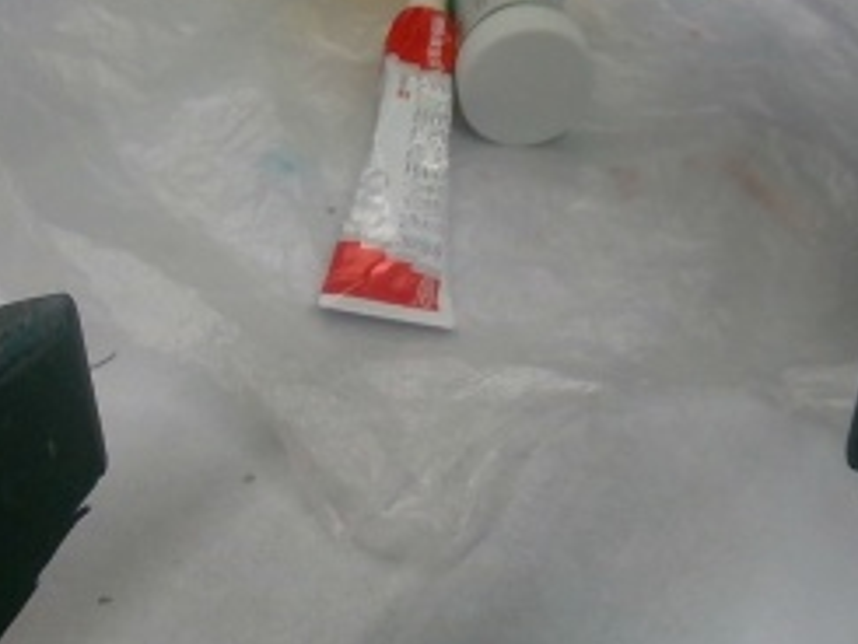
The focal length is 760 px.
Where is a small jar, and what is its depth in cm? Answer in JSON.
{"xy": [523, 78], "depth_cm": 22.1}
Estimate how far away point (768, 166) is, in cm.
25.5
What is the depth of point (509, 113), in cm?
23.0
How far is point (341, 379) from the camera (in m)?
0.179
